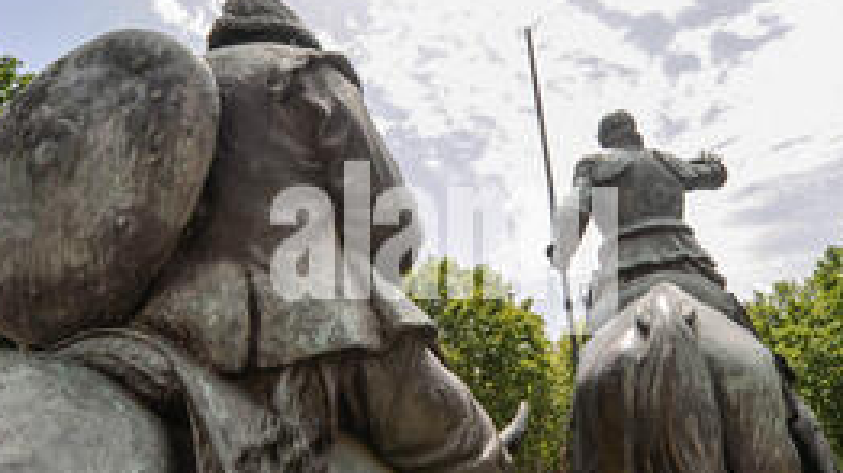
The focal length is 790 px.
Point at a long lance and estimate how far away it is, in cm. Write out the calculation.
Position in the image: (551, 194)
Opposite edges: (529, 27), (577, 368)
Span in the image = sqrt((577 - 529)^2 + (368 - 27)^2) = 344 px
True span ≈ 171.0 cm
Distance = focal length * true span / span in the image = 790 * 171.0 / 344 = 392.7 cm
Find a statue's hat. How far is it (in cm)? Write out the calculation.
Position in the image: (259, 20)
Opposite edges: (220, 17), (320, 43)
Span in the image = sqrt((320 - 220)^2 + (43 - 17)^2) = 103 px
True span ≈ 29.5 cm
Distance = focal length * true span / span in the image = 790 * 29.5 / 103 = 226.3 cm
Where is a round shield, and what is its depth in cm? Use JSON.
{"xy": [85, 188], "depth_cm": 167.2}
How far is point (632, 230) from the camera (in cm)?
304.3
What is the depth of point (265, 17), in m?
2.253
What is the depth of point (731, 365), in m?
2.524
